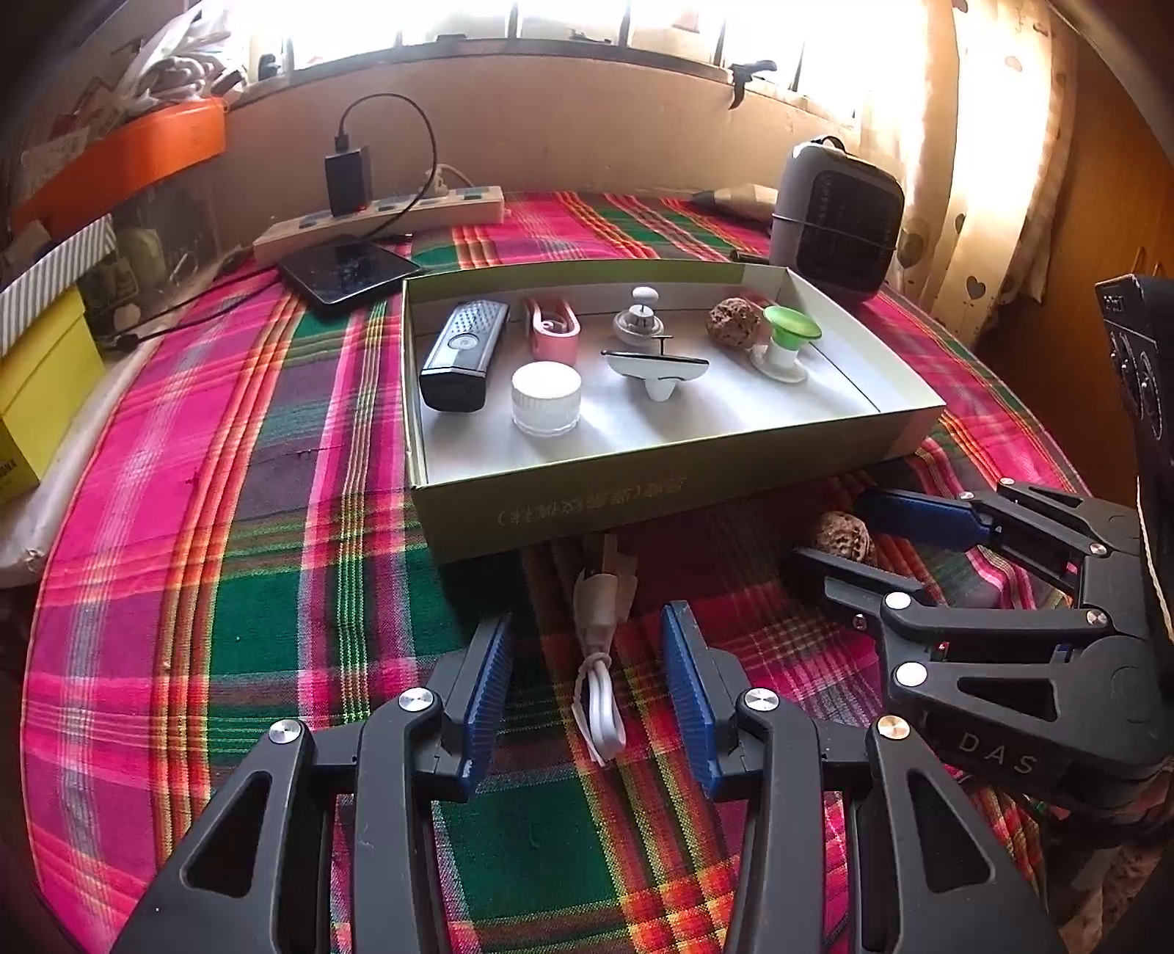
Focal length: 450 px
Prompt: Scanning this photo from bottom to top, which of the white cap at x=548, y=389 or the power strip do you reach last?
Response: the power strip

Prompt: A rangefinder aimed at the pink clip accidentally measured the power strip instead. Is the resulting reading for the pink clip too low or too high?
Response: too high

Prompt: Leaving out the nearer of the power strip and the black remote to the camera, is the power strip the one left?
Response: yes

